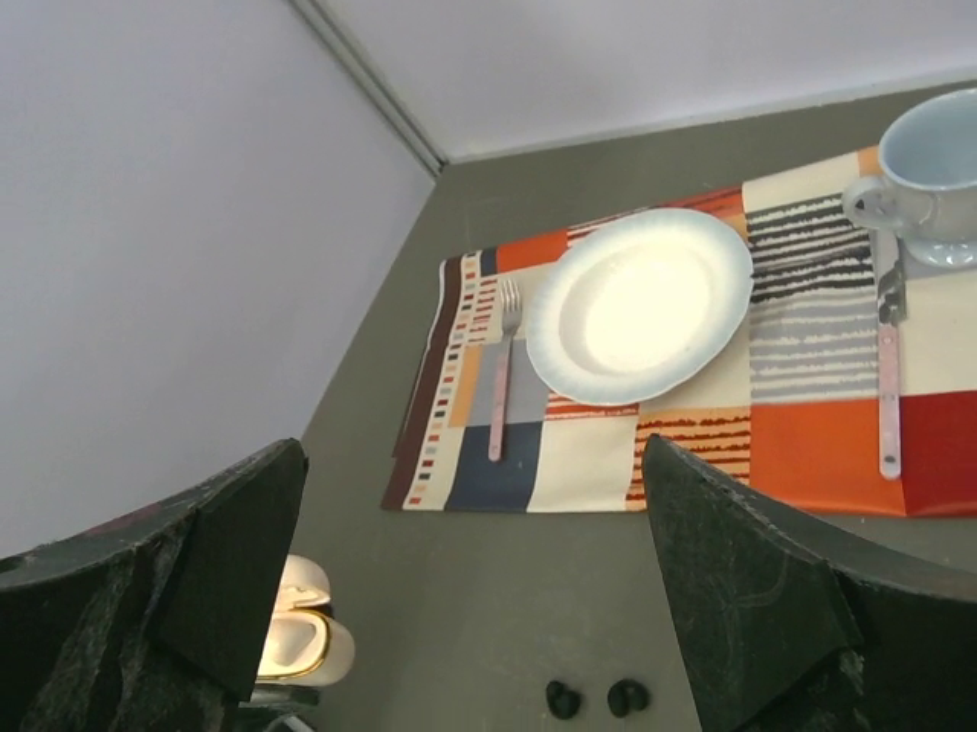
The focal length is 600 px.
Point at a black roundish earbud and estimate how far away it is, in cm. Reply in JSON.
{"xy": [629, 697], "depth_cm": 40.4}
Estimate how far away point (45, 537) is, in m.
0.60
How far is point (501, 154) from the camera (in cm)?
84.5
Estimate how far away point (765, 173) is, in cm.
57.3
